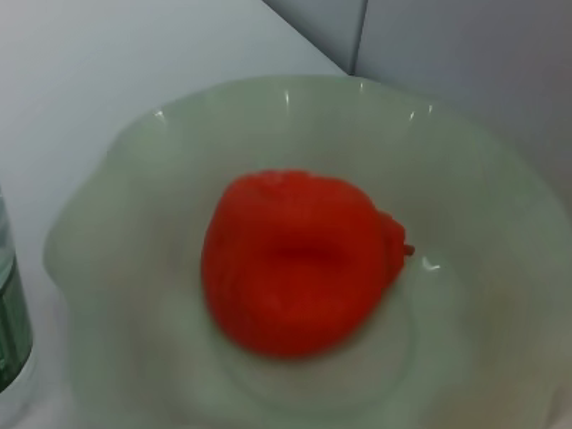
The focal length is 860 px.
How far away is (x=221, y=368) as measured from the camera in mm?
369

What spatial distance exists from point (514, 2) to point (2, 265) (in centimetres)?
25.3

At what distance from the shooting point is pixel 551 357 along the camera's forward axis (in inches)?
14.32

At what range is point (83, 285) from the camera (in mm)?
338

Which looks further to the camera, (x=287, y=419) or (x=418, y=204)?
(x=418, y=204)

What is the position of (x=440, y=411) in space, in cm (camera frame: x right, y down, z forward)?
(6.4, 8.2, 36.5)

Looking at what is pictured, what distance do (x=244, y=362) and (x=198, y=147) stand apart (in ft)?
0.33

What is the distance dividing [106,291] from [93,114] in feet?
0.50

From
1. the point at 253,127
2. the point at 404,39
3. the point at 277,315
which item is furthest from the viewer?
the point at 404,39

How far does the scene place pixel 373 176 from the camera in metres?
0.42

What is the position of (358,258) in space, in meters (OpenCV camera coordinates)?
(0.030, 0.018, 0.351)

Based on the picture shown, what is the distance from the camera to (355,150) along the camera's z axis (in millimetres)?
416

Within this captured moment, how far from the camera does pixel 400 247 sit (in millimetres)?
385

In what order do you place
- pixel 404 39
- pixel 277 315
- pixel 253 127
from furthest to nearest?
pixel 404 39 → pixel 253 127 → pixel 277 315

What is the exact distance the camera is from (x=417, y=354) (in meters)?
0.38

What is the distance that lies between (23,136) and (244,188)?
0.505ft

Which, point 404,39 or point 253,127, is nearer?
point 253,127

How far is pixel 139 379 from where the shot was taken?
13.12 inches

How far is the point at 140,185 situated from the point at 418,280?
136mm

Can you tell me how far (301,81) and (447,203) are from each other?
90 mm

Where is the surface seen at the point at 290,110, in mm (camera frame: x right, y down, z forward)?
(2, -50, 408)

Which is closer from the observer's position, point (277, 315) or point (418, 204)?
point (277, 315)

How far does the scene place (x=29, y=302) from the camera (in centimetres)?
38.7
